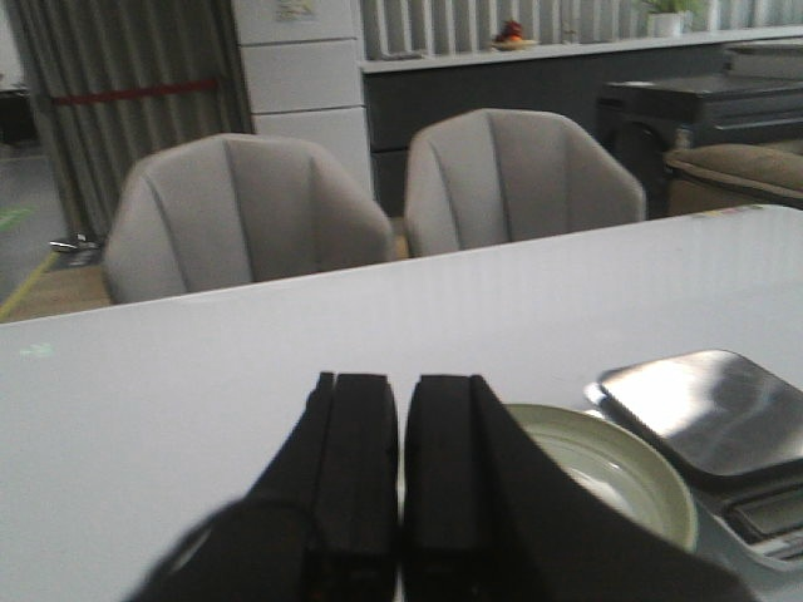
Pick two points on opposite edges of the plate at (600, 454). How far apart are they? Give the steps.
Actual size ~ 14.7 cm
Edges: (534, 405), (696, 525)
Apparent size = sqrt((696 - 534)**2 + (525 - 405)**2) = 202 px
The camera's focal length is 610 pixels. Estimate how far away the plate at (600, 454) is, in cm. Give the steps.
Depth = focal length * actual size / apparent size = 610 * 14.7 / 202 = 44.4 cm
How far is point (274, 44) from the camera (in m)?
3.029
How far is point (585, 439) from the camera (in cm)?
47.2
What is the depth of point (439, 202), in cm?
120.0
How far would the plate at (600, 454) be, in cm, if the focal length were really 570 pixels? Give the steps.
Depth = focal length * actual size / apparent size = 570 * 14.7 / 202 = 41.5 cm
